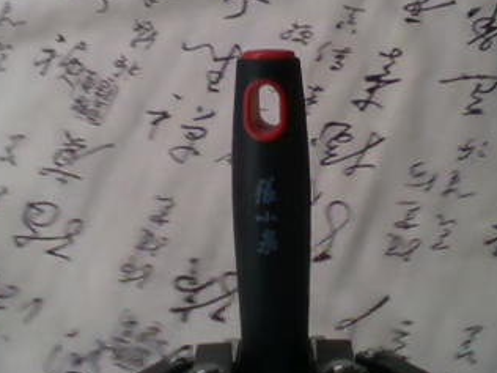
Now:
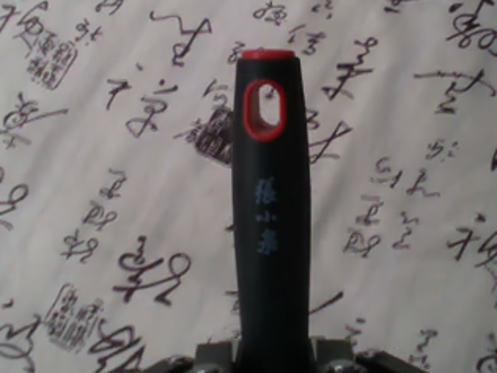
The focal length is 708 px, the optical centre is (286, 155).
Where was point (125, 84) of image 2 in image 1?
[165, 114]
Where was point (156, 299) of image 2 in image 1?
[212, 317]
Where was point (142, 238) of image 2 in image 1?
[194, 260]
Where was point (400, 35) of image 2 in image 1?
[423, 43]
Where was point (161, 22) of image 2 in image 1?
[194, 52]
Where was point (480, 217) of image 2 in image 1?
out of view
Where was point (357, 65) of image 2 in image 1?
[384, 76]
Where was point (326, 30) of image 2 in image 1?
[351, 45]
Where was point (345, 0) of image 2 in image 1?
[367, 15]
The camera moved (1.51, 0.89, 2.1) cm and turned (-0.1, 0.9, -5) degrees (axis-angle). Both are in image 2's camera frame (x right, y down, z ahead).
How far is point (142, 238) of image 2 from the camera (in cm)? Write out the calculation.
Match in image 1: (194, 260)
Lens distortion: small
Corrected for the turn = (194, 260) rotated by (0.1, -0.9, 5) degrees = (174, 250)
Parallax in x = 174 − 142 = 32 px
Pixels from centre = 174 − 286 = -112 px
Depth = (focal length × move right − pixels from centre × move ahead) / parallax = (708 × 1.51 − (-112) × 2.1) / 32 = (1069.08 − (-235.2)) / 32 = 1304.28 / 32 = 40.8 cm
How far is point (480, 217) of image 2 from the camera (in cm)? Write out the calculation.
Match in image 1: out of view, so can't triangulate
Depth by eye ≈ 39.3 cm
